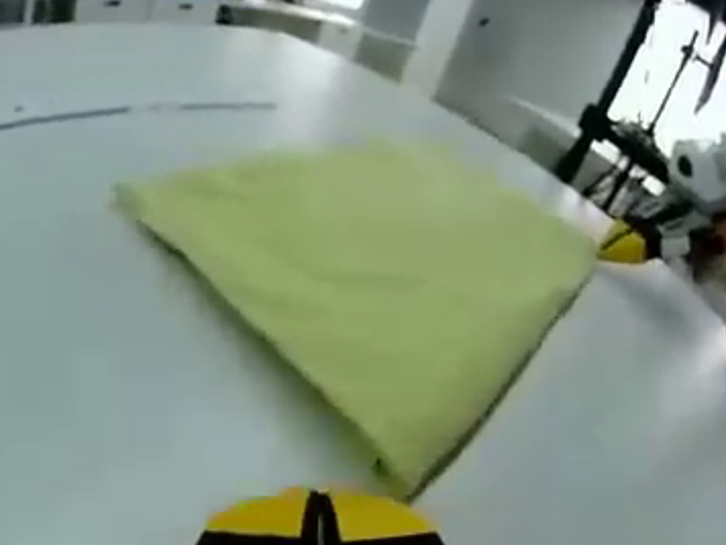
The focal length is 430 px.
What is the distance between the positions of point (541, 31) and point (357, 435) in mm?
4828

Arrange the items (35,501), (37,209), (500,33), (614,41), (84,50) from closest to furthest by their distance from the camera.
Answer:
(35,501) < (37,209) < (84,50) < (614,41) < (500,33)

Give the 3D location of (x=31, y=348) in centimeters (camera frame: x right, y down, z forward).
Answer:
(-12.2, 2.6, 12.5)

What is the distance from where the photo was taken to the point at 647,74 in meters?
3.208

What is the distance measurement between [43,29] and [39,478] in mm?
858

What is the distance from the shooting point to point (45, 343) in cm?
12.9

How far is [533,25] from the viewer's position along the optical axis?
3777 millimetres

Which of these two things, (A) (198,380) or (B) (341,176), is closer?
(A) (198,380)

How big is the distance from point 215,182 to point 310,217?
2.54 inches

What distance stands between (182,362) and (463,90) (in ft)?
16.360

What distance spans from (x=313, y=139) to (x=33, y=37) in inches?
23.23

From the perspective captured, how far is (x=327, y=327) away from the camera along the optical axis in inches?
7.18

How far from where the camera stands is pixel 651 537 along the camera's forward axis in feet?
0.500

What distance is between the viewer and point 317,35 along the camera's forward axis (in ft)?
8.598

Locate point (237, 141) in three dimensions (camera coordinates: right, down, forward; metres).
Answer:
(-0.099, -0.107, 0.329)

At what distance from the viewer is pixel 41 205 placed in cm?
18.8

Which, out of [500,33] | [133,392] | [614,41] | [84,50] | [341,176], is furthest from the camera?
[500,33]

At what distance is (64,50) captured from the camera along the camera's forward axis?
45.5cm

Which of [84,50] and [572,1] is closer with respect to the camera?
[84,50]

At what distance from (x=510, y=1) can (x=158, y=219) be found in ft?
16.258

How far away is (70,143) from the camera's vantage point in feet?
0.820

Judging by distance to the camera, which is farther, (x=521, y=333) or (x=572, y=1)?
(x=572, y=1)

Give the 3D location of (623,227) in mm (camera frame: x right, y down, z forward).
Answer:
(271, -51, 391)
